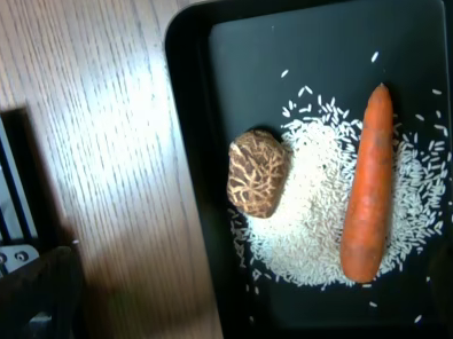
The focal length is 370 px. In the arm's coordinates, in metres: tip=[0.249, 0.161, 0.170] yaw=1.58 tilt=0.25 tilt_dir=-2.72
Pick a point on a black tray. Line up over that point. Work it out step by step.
Black tray: pixel (407, 13)
Spot straight below the gripper: (281, 126)
Error right in the picture ≈ 0.080 m
Error up in the picture ≈ 0.078 m
Picture right, in the arm's axes = (cos(yaw), sin(yaw)) = (cos(1.58), sin(1.58)) = (-0.009, 1.000)
Picture up, in the arm's axes = (-sin(yaw), cos(yaw)) = (-1.000, -0.009)
Move = error right × picture right + error up × picture up = 0.080 × (-0.009, 1.000) + 0.078 × (-1.000, -0.009) = (-0.079, 0.079) m
Goal = tip + move = (0.249, 0.161) + (-0.079, 0.079) = (0.170, 0.240) m
Distance to move = √((-0.079)² + 0.079²) = 0.112 m
Lined up to begin with (within 0.02 m)? 0.112 ≥ 0.02, so no
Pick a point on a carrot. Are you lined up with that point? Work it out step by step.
Carrot: pixel (369, 205)
Spot straight below the gripper: (281, 126)
Error right in the picture ≈ 0.061 m
Error up in the picture ≈ -0.048 m
Picture right, in the arm's axes = (cos(yaw), sin(yaw)) = (cos(1.58), sin(1.58)) = (-0.009, 1.000)
Picture up, in the arm's axes = (-sin(yaw), cos(yaw)) = (-1.000, -0.009)
Move = error right × picture right + error up × picture up = 0.061 × (-0.009, 1.000) + (-0.048) × (-1.000, -0.009) = (0.047, 0.061) m
Goal = tip + move = (0.249, 0.161) + (0.047, 0.061) = (0.296, 0.222) m
Distance to move = √(0.047² + 0.061²) = 0.077 m
Lined up (within 0.02 m)? 0.077 ≥ 0.02, so no
